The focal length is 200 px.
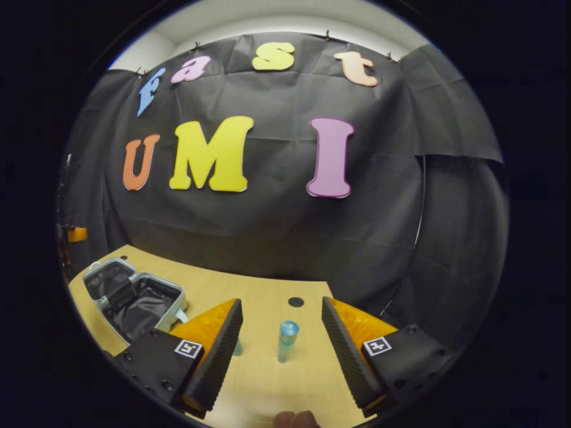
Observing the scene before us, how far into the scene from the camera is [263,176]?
0.715m

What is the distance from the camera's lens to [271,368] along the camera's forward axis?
314mm

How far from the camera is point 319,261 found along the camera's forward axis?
765mm

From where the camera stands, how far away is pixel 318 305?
60.0 centimetres

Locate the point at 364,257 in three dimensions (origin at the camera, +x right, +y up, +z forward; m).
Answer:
(0.340, -0.202, 0.764)

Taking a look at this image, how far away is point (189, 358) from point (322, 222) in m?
0.710

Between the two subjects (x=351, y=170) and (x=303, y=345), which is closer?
(x=303, y=345)

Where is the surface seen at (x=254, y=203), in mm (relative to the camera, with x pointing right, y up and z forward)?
(-113, 46, 724)

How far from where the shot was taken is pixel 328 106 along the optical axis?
67.0 centimetres

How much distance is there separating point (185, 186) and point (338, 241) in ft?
2.218

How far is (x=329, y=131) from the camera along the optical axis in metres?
0.680

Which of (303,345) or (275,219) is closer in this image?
(303,345)

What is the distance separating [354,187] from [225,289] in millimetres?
656

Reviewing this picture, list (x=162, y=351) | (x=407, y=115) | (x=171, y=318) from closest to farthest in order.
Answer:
(x=162, y=351) < (x=171, y=318) < (x=407, y=115)

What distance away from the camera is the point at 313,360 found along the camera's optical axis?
1.135 feet

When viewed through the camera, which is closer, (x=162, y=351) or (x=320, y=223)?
(x=162, y=351)

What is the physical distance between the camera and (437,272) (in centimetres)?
61.0

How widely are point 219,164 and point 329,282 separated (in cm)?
71.7

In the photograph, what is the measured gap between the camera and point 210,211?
0.739 m

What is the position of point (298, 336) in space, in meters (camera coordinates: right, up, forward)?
(0.042, -0.383, 0.444)

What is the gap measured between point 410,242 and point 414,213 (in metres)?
0.154

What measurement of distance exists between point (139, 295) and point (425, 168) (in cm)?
127.0

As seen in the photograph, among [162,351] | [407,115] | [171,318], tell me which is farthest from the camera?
[407,115]
